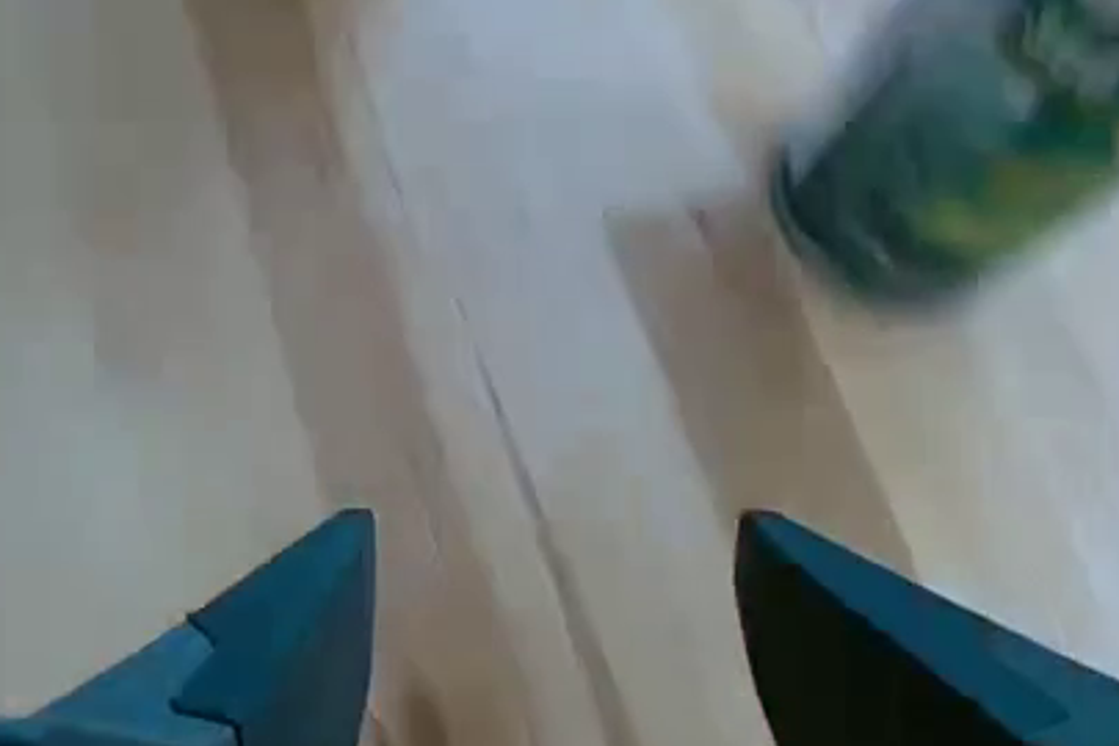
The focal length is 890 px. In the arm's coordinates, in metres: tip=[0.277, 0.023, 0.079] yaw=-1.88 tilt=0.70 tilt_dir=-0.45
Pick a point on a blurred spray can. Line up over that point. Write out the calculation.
Blurred spray can: at (1045, 67)
Where the gripper would land: (488, 621)
Error right in the picture: about 0.090 m
Error up in the picture: about 0.092 m
Picture right, in the arm's axes = (cos(yaw), sin(yaw)) = (cos(-1.88), sin(-1.88)) = (-0.304, -0.953)
Picture up, in the arm's axes = (-sin(yaw), cos(yaw)) = (0.953, -0.304)
Move = error right * picture right + error up * picture up = 0.090 * (-0.304, -0.953) + 0.092 * (0.953, -0.304) = (0.060, -0.114) m
Goal = tip + move = (0.277, 0.023) + (0.060, -0.114) = (0.337, -0.091) m
Length of the move = sqrt(0.060^2 + (-0.114)^2) = 0.129 m
Already lined up (within 0.02 m)? 0.129 >= 0.02, so no
